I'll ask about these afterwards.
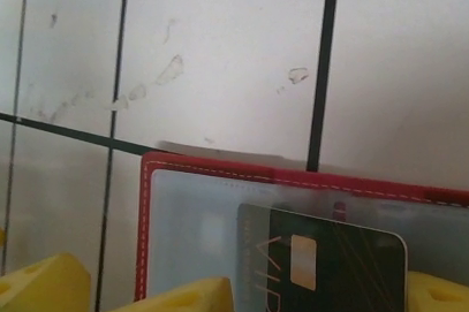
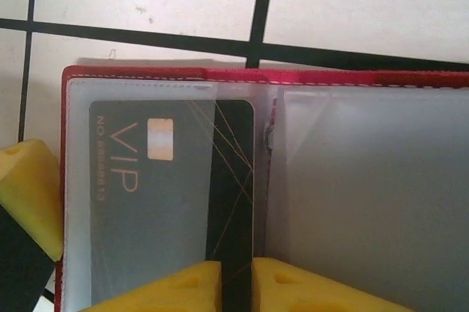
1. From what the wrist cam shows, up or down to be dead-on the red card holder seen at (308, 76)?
up
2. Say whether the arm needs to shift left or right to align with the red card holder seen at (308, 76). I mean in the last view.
right
